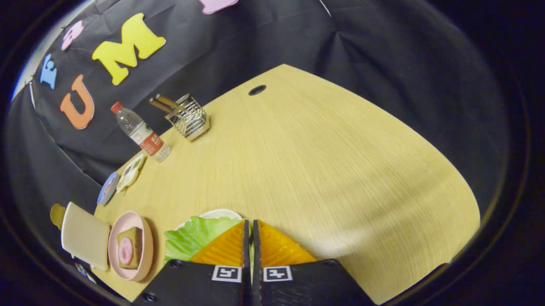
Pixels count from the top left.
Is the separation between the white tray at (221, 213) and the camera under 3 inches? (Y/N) N.
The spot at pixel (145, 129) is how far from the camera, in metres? Its depth is about 0.358 metres.
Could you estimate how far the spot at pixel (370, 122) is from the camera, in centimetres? 21.1 centimetres.
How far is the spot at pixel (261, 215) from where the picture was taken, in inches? Close to 7.3 inches.
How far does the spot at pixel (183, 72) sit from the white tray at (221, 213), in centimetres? I get 69.7 centimetres.
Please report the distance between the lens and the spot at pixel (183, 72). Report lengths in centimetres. Roughly 57.4 centimetres.
